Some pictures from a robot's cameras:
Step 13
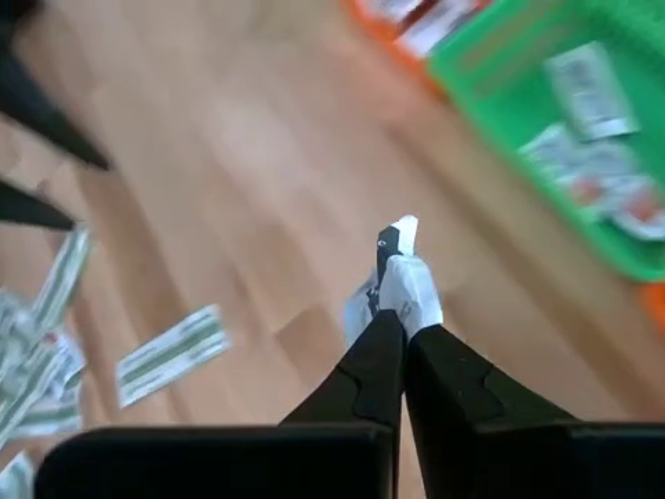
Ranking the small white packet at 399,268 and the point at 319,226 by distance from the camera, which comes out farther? The point at 319,226
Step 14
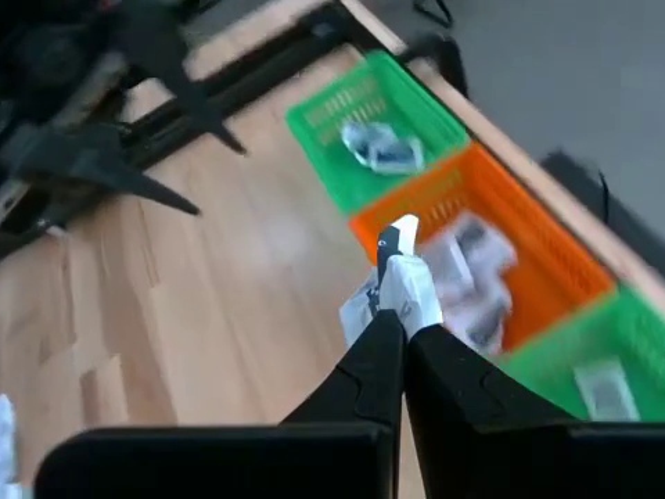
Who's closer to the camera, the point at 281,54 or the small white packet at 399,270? The small white packet at 399,270
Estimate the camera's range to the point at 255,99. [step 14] 0.548 m
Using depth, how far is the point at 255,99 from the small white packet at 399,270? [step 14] 0.489 m
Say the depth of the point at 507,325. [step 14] 0.305 m
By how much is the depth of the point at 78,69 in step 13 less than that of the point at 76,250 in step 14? 0.091 m
